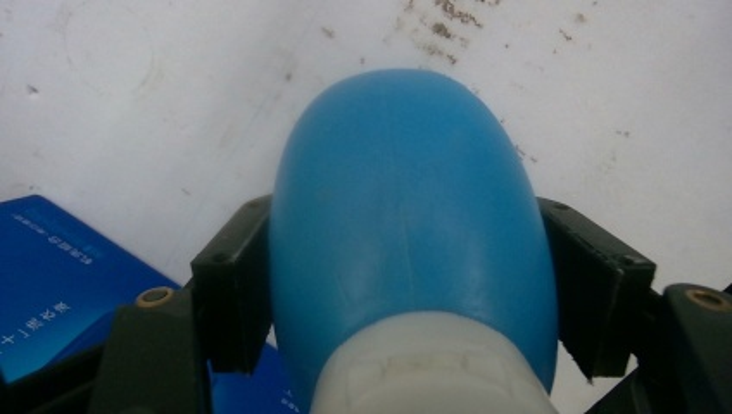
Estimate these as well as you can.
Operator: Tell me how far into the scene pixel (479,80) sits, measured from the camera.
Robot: 8 inches
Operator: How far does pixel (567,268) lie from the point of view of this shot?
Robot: 3 inches
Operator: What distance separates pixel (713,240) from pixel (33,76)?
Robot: 16 inches
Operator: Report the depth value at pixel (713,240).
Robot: 9 inches
